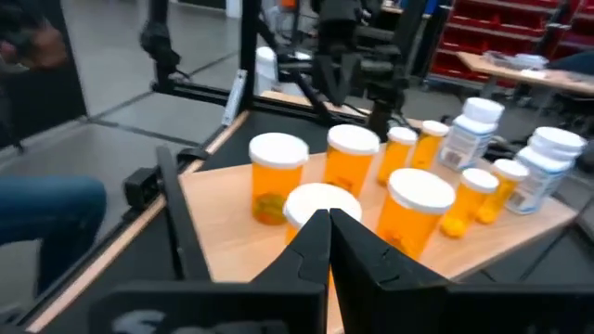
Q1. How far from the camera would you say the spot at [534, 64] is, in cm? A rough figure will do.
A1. 244 cm from the camera.

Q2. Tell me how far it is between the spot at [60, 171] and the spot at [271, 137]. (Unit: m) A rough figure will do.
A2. ~2.15 m

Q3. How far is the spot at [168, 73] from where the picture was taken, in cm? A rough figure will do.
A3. The camera is 83 cm from the spot at [168, 73].

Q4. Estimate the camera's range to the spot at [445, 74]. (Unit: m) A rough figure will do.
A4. It's roughly 4.24 m from the lens.

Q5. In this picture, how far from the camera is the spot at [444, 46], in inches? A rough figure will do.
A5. Somewhere near 160 in.

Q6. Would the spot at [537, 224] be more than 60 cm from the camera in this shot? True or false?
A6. false

